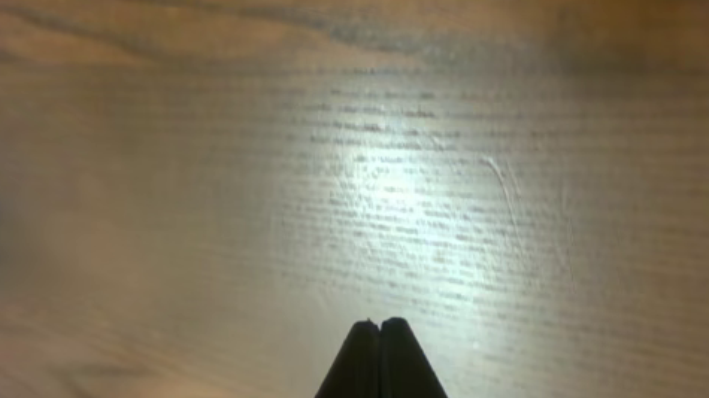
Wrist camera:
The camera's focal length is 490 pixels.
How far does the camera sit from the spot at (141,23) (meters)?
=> 0.169 meters
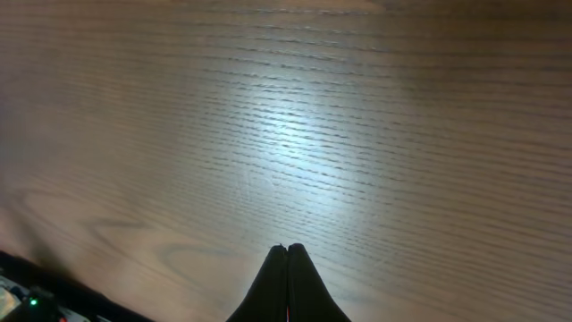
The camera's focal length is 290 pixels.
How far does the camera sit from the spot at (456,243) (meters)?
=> 0.153 meters
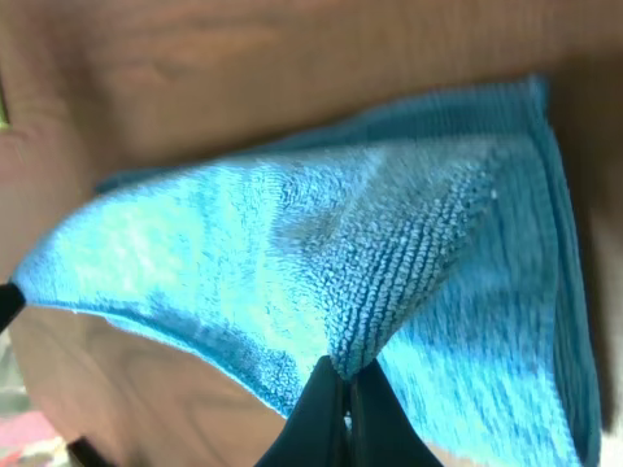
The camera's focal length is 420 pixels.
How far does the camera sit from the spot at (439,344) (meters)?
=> 0.122 meters
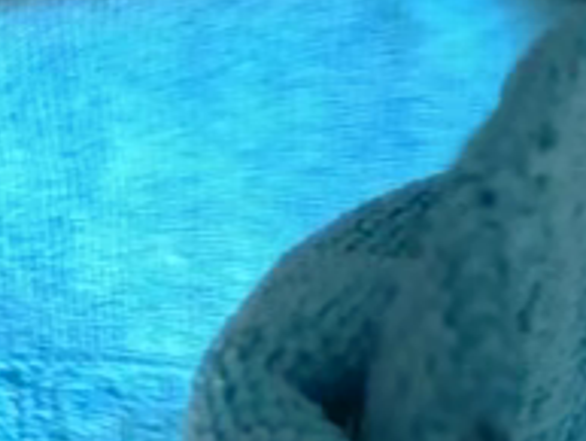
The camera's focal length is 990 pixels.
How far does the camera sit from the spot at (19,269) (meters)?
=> 0.187 meters
